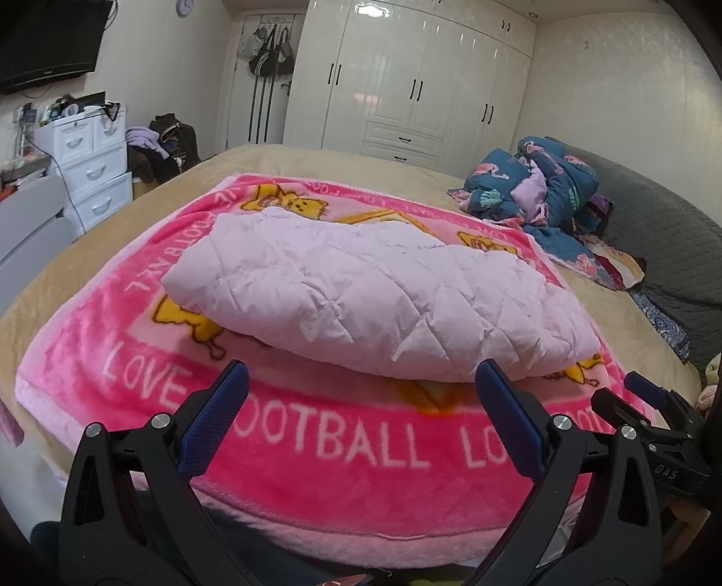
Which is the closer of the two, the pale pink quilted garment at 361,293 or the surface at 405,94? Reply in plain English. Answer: The pale pink quilted garment at 361,293 is closer to the camera.
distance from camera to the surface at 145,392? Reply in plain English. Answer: Roughly 20.7 cm from the viewpoint.
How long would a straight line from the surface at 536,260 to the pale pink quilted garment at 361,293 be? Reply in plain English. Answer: My estimate is 73.7 cm.
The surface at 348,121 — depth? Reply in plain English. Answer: About 234.1 cm from the camera.
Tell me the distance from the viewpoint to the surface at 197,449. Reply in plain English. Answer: Close to 6.3 cm.
